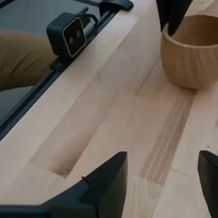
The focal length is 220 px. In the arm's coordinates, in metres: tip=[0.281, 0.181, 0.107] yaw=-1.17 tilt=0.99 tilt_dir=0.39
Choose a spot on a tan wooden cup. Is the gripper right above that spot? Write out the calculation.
Tan wooden cup: pixel (198, 50)
Where the gripper would land: (151, 216)
Offset right in the picture ≈ 0.055 m
Offset up in the picture ≈ 0.166 m
Picture right, in the arm's axes = (cos(yaw), sin(yaw)) = (cos(-1.17), sin(-1.17)) = (0.390, -0.921)
Picture up, in the arm's axes = (-sin(yaw), cos(yaw)) = (0.921, 0.390)
Move = offset right × picture right + offset up × picture up = 0.055 × (0.390, -0.921) + 0.166 × (0.921, 0.390) = (0.174, 0.014) m
Target = tip + move = (0.281, 0.181) + (0.174, 0.014) = (0.455, 0.195) m
Distance to move = √(0.174² + 0.014²) = 0.175 m
Lined up (within 0.02 m)? 0.175 ≥ 0.02, so no
